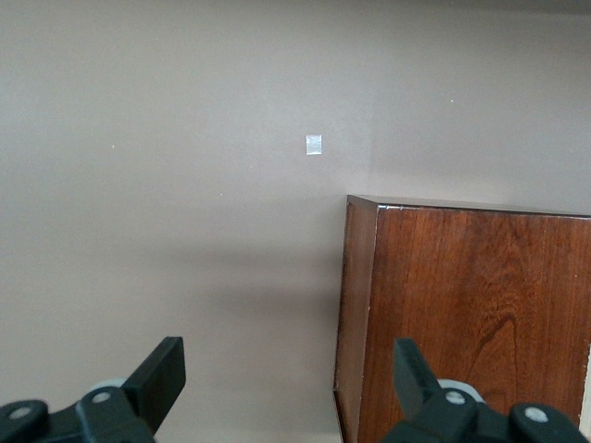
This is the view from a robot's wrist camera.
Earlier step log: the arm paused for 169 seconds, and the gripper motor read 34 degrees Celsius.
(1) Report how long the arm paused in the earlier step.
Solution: The arm paused for 169 seconds.
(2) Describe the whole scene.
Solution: A brown wood-grain piece that looks like a box or cabinet stands on the right in front of a plain greyish-beige wall. A small pale square is on the wall above and to the left of it. Two black gripper fingers reach in from the bottom of the view.
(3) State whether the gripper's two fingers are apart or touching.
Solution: Apart
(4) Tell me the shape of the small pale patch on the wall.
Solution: The patch is roughly square.
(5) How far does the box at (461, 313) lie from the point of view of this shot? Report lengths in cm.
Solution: 38.5 centimetres
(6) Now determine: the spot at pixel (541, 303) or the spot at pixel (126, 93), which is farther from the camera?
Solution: the spot at pixel (126, 93)
